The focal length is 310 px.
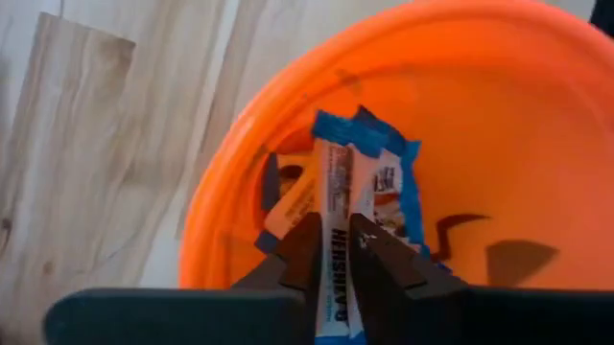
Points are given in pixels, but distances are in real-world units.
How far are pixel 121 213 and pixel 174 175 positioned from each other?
0.034 m

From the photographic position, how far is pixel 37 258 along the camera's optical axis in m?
0.160

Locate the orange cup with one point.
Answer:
(499,114)

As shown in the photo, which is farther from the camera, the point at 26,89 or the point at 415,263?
the point at 26,89

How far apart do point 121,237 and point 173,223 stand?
28 mm

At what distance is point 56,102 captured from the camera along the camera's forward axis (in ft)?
0.510

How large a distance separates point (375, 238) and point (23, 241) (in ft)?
0.596

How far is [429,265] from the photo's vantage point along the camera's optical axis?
67 millimetres

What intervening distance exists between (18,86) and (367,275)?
0.613ft

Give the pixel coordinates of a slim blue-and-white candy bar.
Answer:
(335, 192)

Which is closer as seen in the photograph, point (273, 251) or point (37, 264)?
point (273, 251)

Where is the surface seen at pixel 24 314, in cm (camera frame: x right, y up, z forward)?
(-14.9, -7.3, 16.1)

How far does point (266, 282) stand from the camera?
60 mm

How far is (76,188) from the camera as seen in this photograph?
0.161m

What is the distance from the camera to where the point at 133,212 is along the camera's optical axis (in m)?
0.168

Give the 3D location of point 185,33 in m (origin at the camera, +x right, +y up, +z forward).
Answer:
(-0.066, 0.076, 0.166)

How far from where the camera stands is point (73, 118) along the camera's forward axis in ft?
0.518

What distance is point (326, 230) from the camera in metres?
0.094
